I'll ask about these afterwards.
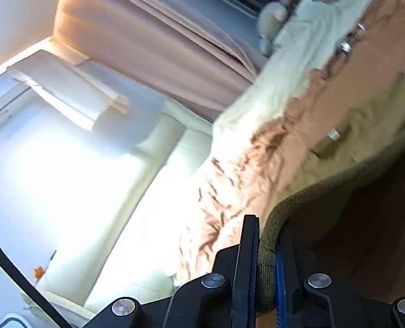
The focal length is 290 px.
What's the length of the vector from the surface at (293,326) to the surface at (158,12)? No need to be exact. 195cm.
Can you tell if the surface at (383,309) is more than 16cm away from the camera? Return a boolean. False
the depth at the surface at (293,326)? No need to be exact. 7cm.
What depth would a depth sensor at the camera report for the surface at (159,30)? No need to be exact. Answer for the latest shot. 183cm.
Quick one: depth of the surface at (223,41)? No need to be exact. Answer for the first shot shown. 171cm.
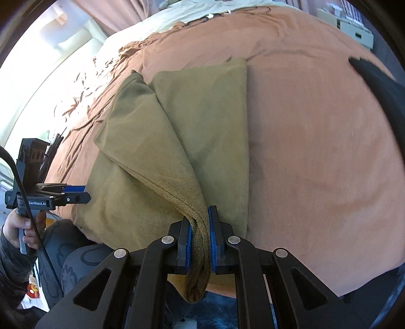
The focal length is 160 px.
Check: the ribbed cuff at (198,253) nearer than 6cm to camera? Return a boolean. False
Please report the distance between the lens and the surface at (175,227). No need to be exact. 10cm.
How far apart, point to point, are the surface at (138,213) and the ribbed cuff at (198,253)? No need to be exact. 10cm.
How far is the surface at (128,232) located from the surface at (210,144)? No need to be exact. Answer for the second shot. 14cm.
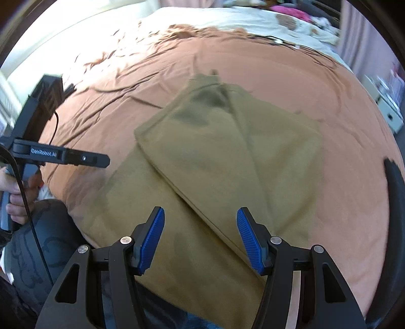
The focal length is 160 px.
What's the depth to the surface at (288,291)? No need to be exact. 4cm.
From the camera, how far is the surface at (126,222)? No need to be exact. 17cm.
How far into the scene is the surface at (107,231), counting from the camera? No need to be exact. 16cm.
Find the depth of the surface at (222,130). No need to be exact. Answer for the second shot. 19cm.
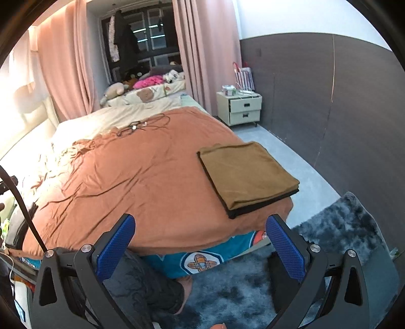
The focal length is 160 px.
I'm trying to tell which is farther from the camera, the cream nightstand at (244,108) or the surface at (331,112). The cream nightstand at (244,108).
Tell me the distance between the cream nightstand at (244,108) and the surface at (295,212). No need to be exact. 128cm.
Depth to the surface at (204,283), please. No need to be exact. 69cm.
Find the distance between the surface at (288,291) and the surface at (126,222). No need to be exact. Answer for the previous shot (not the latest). 18cm.
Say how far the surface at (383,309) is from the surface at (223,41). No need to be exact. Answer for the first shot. 182cm.
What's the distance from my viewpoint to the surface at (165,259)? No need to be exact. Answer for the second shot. 7cm.
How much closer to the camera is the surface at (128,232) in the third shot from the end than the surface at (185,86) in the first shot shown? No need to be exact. 193cm.
